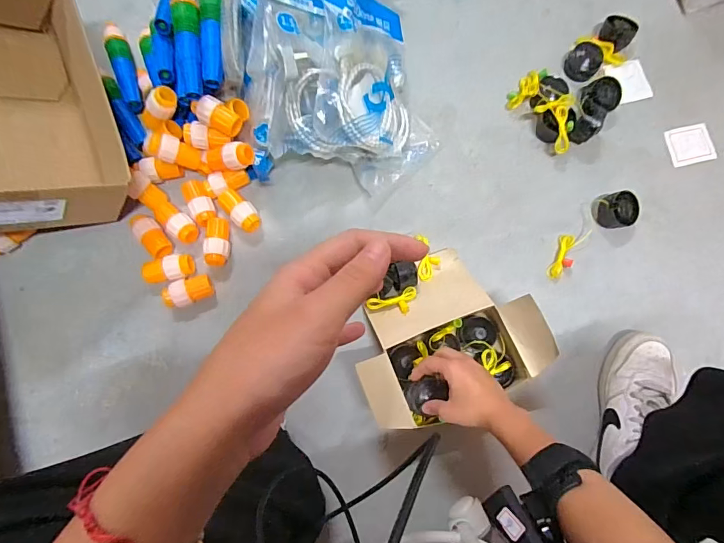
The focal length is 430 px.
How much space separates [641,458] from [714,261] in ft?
1.200

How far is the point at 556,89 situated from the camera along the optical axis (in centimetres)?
64.8

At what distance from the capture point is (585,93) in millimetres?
654

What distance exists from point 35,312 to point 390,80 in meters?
0.600

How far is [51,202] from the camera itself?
1.672 ft

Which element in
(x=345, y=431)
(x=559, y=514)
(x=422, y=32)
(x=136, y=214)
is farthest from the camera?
(x=422, y=32)

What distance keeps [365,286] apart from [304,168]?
493 mm

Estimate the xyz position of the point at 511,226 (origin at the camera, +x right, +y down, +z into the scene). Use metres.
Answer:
(0.223, -0.064, 0.639)

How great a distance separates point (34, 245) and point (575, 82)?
2.722 ft

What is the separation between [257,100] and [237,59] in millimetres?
53

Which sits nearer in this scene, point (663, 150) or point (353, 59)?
point (353, 59)

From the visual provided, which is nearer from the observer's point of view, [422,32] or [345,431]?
[345,431]

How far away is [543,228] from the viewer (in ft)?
2.083

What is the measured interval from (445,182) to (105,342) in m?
0.542

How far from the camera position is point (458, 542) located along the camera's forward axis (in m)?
0.465

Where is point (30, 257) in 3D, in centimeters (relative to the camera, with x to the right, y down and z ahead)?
(-47.1, -1.7, 61.3)

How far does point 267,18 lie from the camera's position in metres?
0.545

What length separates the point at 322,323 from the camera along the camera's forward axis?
16.1 cm

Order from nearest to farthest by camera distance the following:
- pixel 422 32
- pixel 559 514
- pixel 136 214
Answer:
pixel 559 514
pixel 136 214
pixel 422 32

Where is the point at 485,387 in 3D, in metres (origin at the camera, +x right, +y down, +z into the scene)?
(0.131, 0.124, 0.443)

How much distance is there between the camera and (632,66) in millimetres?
680

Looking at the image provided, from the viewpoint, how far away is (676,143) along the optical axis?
662mm

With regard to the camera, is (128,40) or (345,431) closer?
(345,431)
